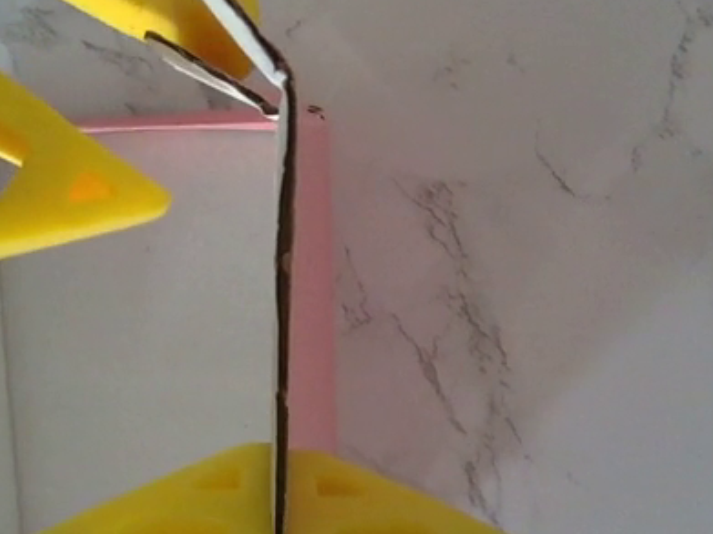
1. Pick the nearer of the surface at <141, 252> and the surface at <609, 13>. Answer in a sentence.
It's the surface at <609, 13>.
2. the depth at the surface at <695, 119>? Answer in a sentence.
The camera is 22.5 cm from the surface at <695, 119>.
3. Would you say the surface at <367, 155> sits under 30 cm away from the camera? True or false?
True.
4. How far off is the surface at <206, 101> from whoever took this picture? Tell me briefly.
About 24.3 cm from the camera.
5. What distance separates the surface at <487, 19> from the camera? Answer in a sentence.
The surface at <487, 19> sits about 22.6 cm away.
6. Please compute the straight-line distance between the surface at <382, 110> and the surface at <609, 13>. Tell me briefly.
Close to 7.4 cm.
